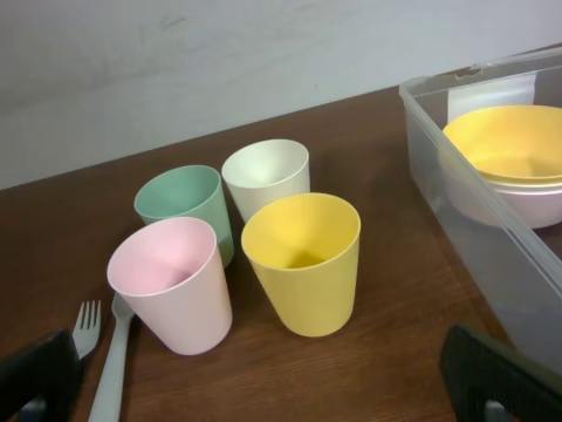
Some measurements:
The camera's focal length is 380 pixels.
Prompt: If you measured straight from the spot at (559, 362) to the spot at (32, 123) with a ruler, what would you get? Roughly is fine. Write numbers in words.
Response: Sixty-eight centimetres.

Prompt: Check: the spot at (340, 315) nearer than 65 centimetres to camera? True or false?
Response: True.

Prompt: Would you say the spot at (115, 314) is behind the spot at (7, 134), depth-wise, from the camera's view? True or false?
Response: False.

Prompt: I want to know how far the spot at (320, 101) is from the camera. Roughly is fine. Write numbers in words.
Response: Sixty-two centimetres.

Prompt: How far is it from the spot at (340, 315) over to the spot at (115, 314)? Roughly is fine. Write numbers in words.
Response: Twenty centimetres.

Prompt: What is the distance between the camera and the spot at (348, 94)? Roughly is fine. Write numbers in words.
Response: Sixty-two centimetres.

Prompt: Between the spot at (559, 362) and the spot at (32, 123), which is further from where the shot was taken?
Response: The spot at (32, 123).

